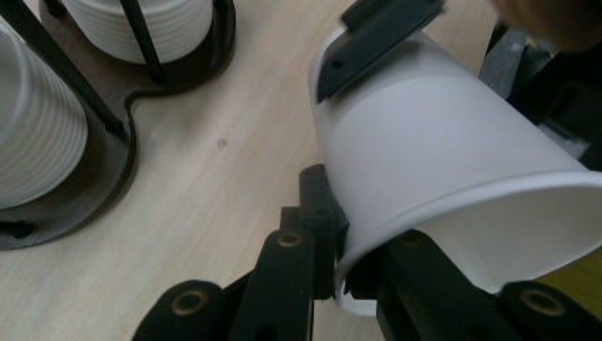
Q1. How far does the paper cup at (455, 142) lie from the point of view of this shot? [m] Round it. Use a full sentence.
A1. The paper cup at (455, 142) appears at a camera distance of 0.07 meters.

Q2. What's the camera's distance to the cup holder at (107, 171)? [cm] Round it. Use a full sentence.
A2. The depth of the cup holder at (107, 171) is 16 centimeters.

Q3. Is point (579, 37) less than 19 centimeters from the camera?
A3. Yes.

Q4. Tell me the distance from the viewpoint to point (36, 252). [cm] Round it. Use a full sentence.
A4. In this image, the depth of point (36, 252) is roughly 16 centimeters.

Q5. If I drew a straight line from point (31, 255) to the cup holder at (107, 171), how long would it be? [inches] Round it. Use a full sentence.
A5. The distance separating point (31, 255) and the cup holder at (107, 171) is roughly 2 inches.

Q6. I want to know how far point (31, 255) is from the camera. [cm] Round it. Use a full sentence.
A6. Measured from the camera, point (31, 255) is 15 centimeters away.

